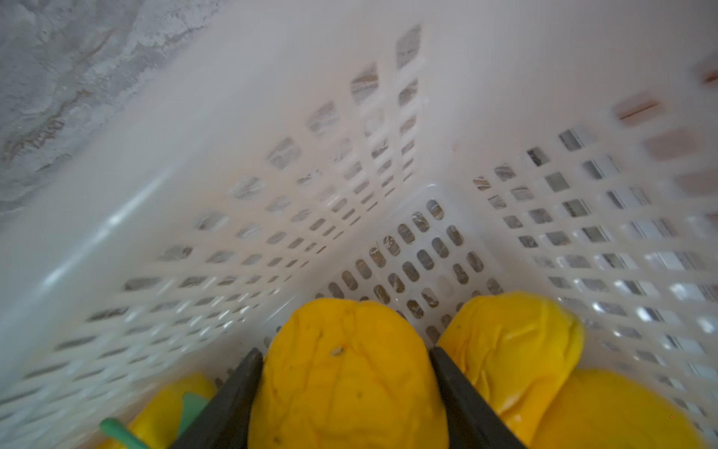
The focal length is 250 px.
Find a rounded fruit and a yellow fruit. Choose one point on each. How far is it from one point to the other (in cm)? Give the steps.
Rounded fruit: at (604, 412), depth ~ 9.0 cm
Yellow fruit: at (347, 391), depth ~ 7.1 cm
Gap across the image ~ 9.5 cm
Depth gap = 9.0 - 7.1 = 1.9 cm
Total distance = sqrt(gap across the image**2 + depth gap**2) = sqrt(9.5**2 + 1.9**2) = 9.7 cm
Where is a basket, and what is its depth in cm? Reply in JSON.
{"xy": [569, 134], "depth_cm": 7.2}
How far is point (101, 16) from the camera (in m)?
0.160
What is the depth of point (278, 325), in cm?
13.9
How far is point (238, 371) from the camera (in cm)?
8.0
